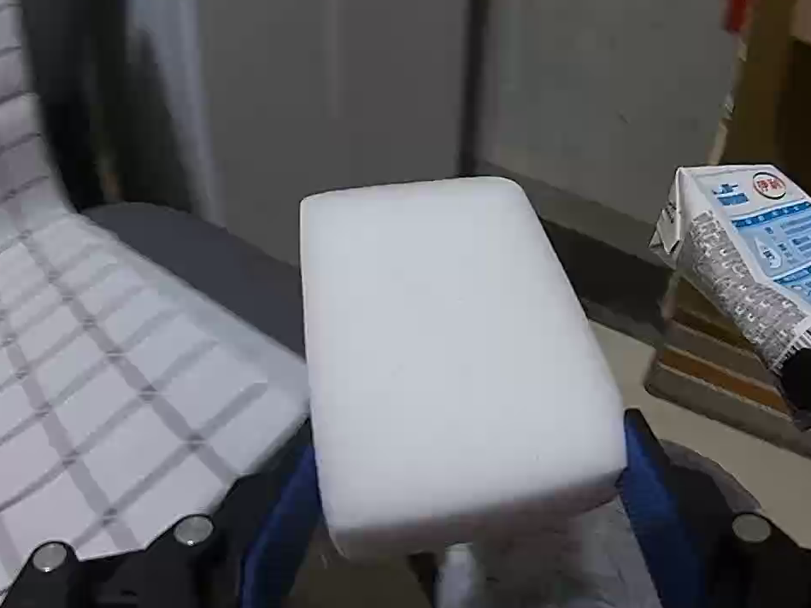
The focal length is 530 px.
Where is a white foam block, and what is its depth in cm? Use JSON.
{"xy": [465, 398], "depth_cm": 10.0}
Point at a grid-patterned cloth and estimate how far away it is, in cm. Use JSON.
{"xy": [80, 409], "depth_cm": 18.6}
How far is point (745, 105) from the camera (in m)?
0.71
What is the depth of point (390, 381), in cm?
10.2
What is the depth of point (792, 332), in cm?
13.0
